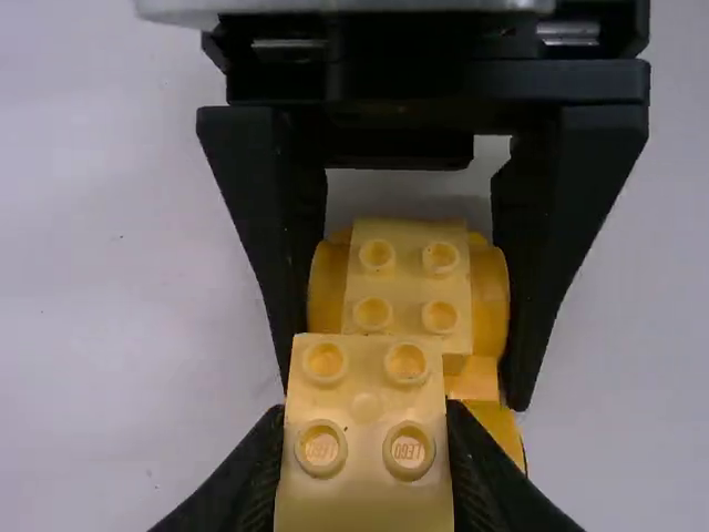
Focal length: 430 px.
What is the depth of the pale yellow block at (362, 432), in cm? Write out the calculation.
Physical size ≈ 3.1 cm
Edges: (285, 432), (445, 432)
Apparent size = 445 − 285 = 160 px
Depth = focal length × physical size / apparent size = 430 × 3.1 / 160 = 8.3 cm
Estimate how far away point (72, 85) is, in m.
0.221
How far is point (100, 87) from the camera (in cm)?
22.0
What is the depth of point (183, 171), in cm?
18.8
